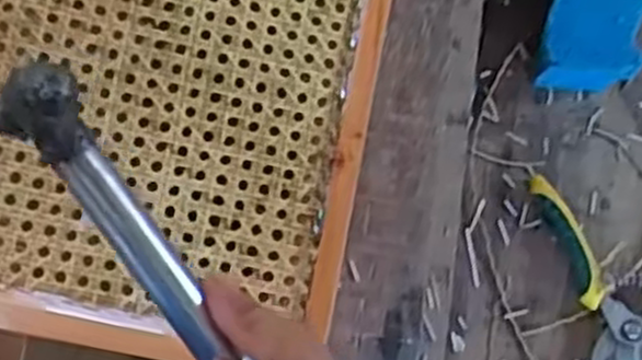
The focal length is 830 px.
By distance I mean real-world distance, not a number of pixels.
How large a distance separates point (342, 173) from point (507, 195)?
18.4 cm

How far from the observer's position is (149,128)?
536 mm

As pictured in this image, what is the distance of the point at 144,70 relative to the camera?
54.2 centimetres

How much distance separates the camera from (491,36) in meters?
0.69

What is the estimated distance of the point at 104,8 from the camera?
0.55 metres

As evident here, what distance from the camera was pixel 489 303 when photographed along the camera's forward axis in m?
0.65

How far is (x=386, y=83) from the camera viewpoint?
594 mm

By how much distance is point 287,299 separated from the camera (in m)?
0.53

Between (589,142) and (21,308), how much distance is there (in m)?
0.45

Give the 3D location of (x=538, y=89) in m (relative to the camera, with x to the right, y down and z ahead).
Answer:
(0.171, -0.070, 0.690)

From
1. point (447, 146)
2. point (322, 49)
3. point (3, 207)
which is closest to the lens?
point (3, 207)

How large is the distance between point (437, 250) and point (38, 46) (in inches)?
12.38

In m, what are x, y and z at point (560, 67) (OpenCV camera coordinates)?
(0.178, -0.083, 0.654)

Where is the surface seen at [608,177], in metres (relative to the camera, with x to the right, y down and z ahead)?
(0.224, 0.000, 0.679)

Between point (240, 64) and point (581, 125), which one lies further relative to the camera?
point (581, 125)

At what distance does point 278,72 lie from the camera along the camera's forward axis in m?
0.56

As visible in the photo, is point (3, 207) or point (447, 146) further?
point (447, 146)

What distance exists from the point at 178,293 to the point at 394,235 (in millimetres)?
284

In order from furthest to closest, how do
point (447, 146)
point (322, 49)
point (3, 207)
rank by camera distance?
point (447, 146)
point (322, 49)
point (3, 207)

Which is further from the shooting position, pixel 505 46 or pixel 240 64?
pixel 505 46

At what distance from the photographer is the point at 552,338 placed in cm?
65.0

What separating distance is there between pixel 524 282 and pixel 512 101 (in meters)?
0.14

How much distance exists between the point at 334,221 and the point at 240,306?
0.24 meters
